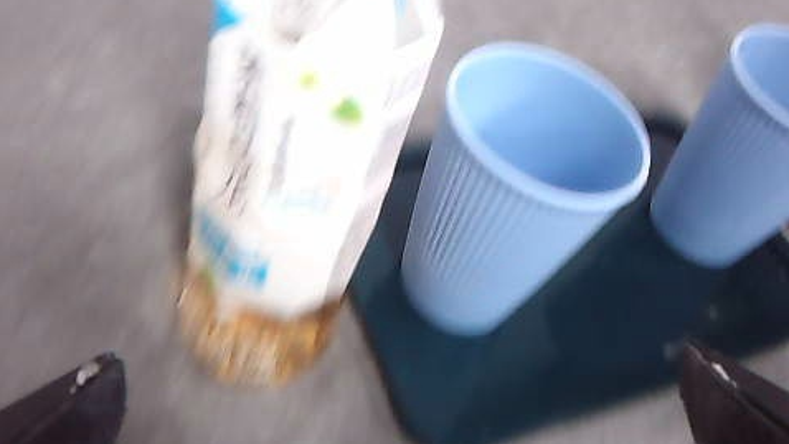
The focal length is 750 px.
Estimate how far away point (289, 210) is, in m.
0.222
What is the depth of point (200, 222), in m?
0.249
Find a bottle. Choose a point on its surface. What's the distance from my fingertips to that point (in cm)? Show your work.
Where the fingertips would meet: pixel (411, 371), depth ≈ 12.3 cm
Bottle: pixel (329, 23), depth ≈ 18.4 cm
Ahead = object depth − fingertip depth = 18.4 − 12.3 = 6.1 cm
Right of the fingertips ≈ -2.0 cm
Down from the fingertips ≈ -7.1 cm
Straight-line distance = √(ahead² + right² + down²) = √(6.1² + (-2.0)² + (-7.1)²) = 9.6 cm
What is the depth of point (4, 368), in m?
0.278
